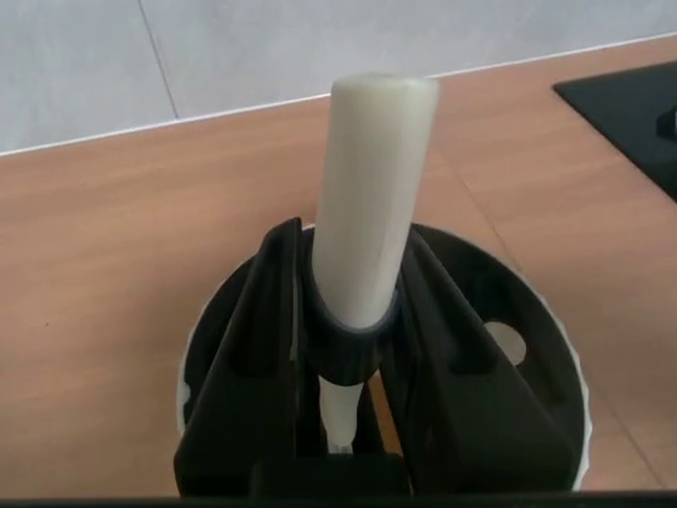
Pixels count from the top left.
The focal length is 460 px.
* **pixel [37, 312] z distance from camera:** 16.7 in
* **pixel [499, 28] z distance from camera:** 27.6 in
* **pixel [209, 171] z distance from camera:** 22.3 in
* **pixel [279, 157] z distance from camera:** 23.0 in
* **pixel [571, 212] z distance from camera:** 20.8 in
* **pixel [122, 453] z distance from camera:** 13.4 in
